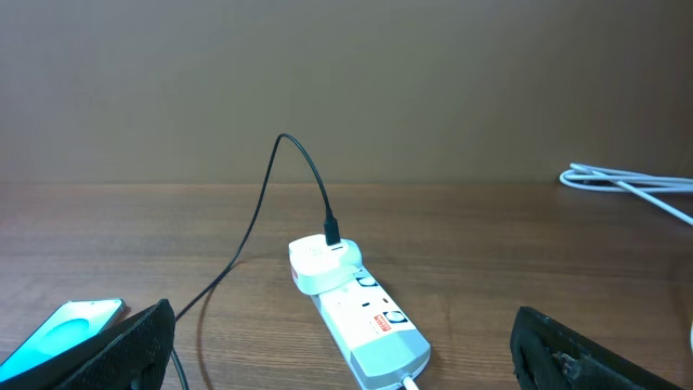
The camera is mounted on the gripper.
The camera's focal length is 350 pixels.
The point at x=528, y=94 has a depth from the camera of 55.9 centimetres.
The actual distance between the point at x=549, y=56 and the point at x=223, y=366 is close to 59.6 centimetres.
The camera sees the point at x=661, y=161 at a depth of 58.8 centimetres.
Measured point to point, the point at x=528, y=94 and the point at x=661, y=161 are 26.3 centimetres apart.
From the lens, the point at x=394, y=187 is about 62.0 centimetres away.
The z-distance from the camera to the point at x=549, y=56 is 53.1 centimetres.
The Euclidean distance from the point at x=394, y=187 to the point at x=497, y=218 measures 18.0 centimetres.
